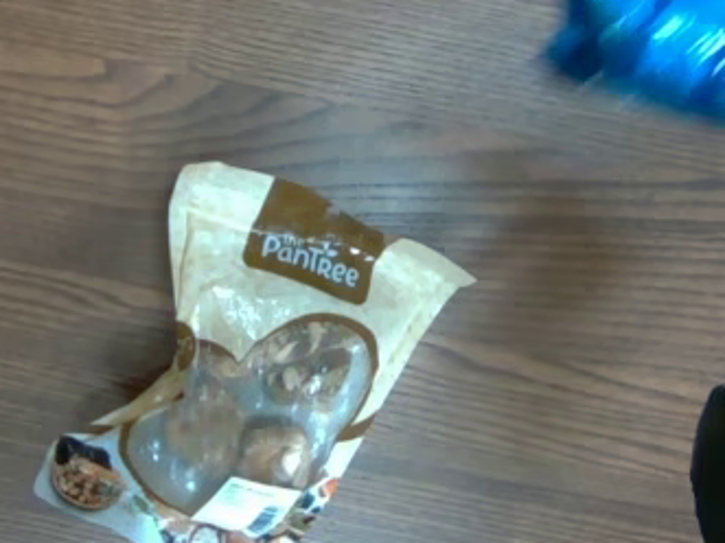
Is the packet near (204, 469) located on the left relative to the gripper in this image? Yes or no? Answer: yes
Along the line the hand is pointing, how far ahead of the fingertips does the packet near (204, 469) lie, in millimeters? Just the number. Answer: 172
